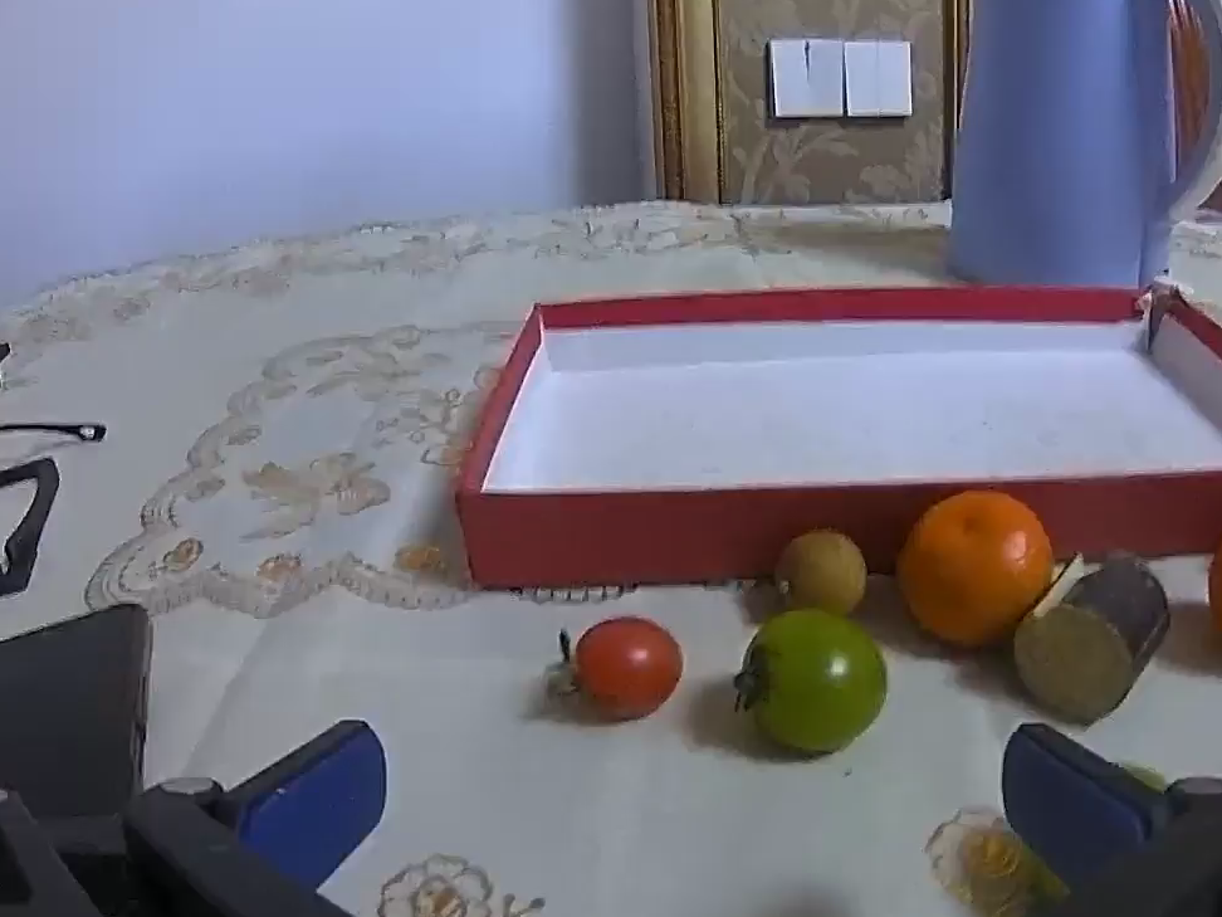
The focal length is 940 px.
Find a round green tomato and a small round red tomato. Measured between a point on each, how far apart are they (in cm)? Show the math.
Round green tomato: at (816, 679), depth ≈ 21.0 cm
Small round red tomato: at (627, 662), depth ≈ 22.8 cm
Gap across the image ≈ 4.4 cm
Depth gap = 22.8 - 21.0 = 1.8 cm
Distance = √(gap across the image² + depth gap²) = √(4.4² + 1.8²) = 4.8 cm
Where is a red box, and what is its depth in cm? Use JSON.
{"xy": [655, 440], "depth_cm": 37.4}
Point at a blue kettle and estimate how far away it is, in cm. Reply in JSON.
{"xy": [1074, 185], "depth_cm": 49.6}
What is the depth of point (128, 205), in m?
0.93
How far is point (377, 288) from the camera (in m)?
0.60
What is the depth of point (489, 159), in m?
1.02
